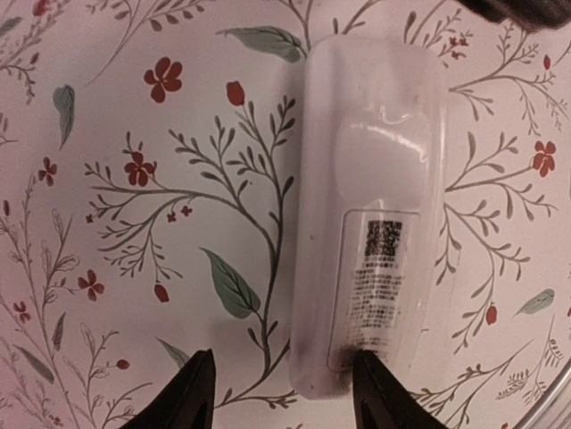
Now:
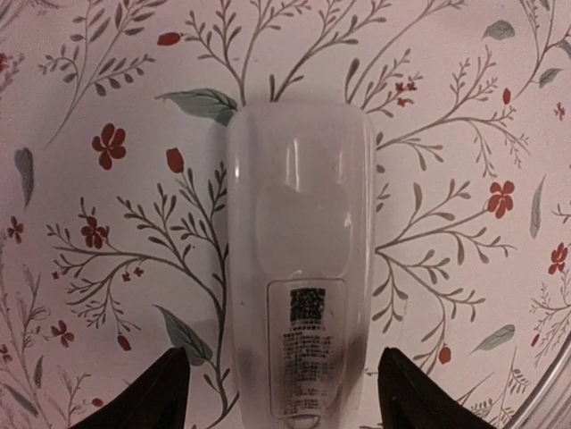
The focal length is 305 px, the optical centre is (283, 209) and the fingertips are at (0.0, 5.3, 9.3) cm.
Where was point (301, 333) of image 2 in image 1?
[372, 271]
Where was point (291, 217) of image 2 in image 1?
[372, 145]
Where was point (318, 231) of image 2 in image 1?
[397, 162]
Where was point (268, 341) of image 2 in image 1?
[338, 279]
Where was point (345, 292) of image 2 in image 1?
[419, 229]
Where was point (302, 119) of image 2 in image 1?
[384, 52]
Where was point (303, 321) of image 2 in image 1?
[376, 257]
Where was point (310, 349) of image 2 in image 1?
[379, 290]
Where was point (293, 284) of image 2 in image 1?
[371, 215]
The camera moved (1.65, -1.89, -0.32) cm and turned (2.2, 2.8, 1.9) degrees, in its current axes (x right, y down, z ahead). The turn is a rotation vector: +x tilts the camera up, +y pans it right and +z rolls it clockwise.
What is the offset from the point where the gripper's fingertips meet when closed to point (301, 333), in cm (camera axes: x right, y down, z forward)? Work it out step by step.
Same point in image 1: (372, 271)
Lens distortion: small
With the camera's turn undone = (372, 271) rotated by (-2.2, -2.8, -1.9) degrees = (359, 280)
Shift in x = 359 − 301 = 58 px
Pixels from centre = 359 − 283 = 76 px
Depth = (focal length × move right − pixels from centre × move ahead) ÷ shift = (305 × 1.65 − 76 × (-0.32)) ÷ 58 = (503.25 − (-24.32)) ÷ 58 = 527.57 ÷ 58 = 9.1 cm
Right of the camera ≈ 0.6 cm
Down from the camera ≈ 3.9 cm
From the fingertips = (right, down, depth) − fingertips = (0.6, 3.9, 9.1) − (0.0, 5.3, 9.3) = (0.6, -1.4, -0.2) cm
Would the fingertips close on that exact spot? maybe
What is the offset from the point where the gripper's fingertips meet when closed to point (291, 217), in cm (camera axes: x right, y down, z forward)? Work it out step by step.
Same point in image 1: (372, 145)
Lens distortion: small
With the camera's turn undone = (372, 145) rotated by (-2.2, -2.8, -1.9) degrees = (354, 155)
Shift in x = 354 − 291 = 63 px
Pixels from centre = 354 − 283 = 71 px
Depth = (focal length × move right − pixels from centre × move ahead) ÷ shift = (305 × 1.65 − 71 × (-0.32)) ÷ 63 = (503.25 − (-22.72)) ÷ 63 = 525.97 ÷ 63 = 8.3 cm
Right of the camera = (x − centre x) × depth ÷ focal length = (291 − 283) × 8.3 ÷ 305 = 0.2 cm
Down from the camera = (y − centre y) × depth ÷ focal length = (217 − 209) × 8.3 ÷ 305 = 0.2 cm
From the fingertips = (right, down, depth) − fingertips = (0.2, 0.2, 8.3) − (0.0, 5.3, 9.3) = (0.2, -5.1, -1.0) cm
Would the fingertips close on that exact spot? no
